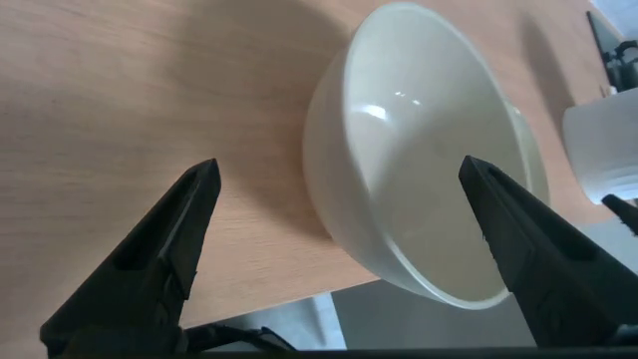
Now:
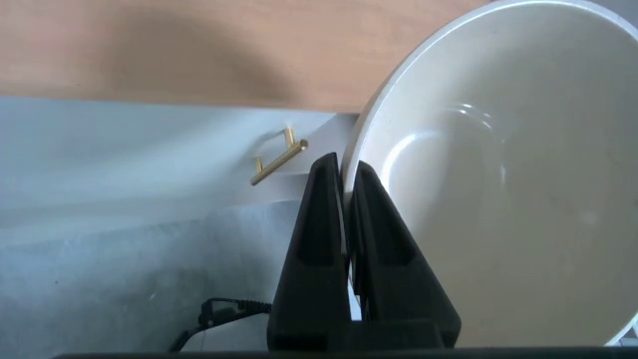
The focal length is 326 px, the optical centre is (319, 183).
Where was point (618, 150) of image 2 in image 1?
out of view
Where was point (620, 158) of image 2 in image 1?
out of view
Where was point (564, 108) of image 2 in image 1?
out of view
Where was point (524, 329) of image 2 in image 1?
out of view
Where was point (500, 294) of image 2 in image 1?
out of view
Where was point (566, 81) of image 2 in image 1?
out of view
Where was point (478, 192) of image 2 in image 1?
out of view
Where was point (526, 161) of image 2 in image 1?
out of view
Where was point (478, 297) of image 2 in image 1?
out of view
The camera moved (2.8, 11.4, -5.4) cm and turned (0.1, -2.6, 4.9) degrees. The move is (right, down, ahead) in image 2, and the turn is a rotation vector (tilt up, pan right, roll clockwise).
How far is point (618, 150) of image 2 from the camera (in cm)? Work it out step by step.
In image 1: out of view, so can't triangulate
Depth ~ 16.3 cm
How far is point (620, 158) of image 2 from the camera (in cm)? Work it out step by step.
In image 1: out of view, so can't triangulate
Depth ~ 16.3 cm
